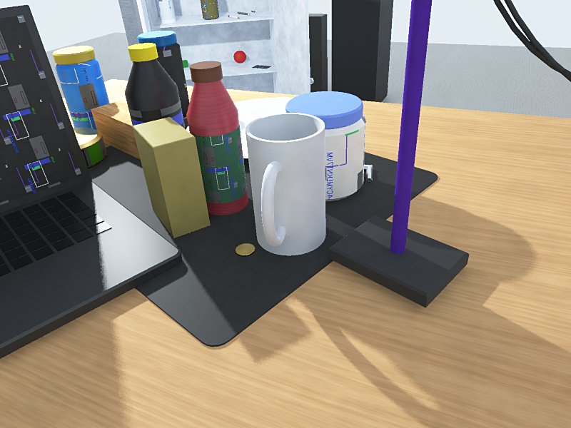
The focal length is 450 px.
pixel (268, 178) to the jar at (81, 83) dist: 44.6 cm
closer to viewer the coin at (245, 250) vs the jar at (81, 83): the coin
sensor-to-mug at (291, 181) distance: 37.7 cm
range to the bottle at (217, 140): 44.0 cm
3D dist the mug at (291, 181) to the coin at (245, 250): 9.0 cm
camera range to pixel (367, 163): 57.1 cm
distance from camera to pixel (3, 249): 43.0 cm
